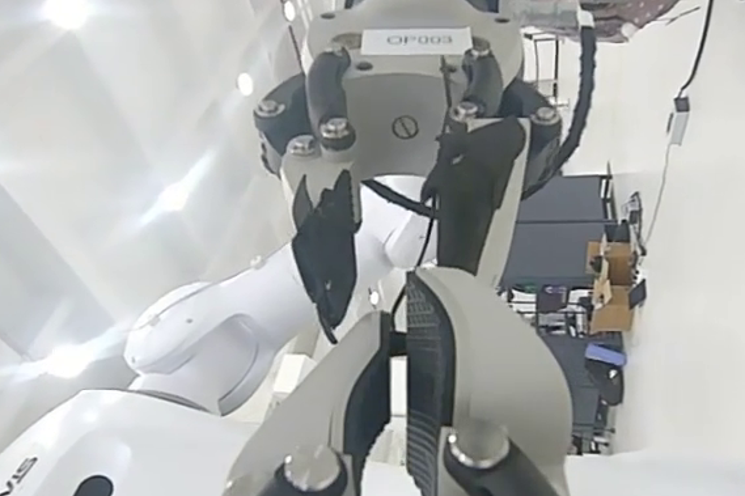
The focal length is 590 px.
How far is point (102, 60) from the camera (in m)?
4.658
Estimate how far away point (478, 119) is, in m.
0.197
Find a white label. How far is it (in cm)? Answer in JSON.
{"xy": [384, 38], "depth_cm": 20.3}
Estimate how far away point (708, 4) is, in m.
2.874
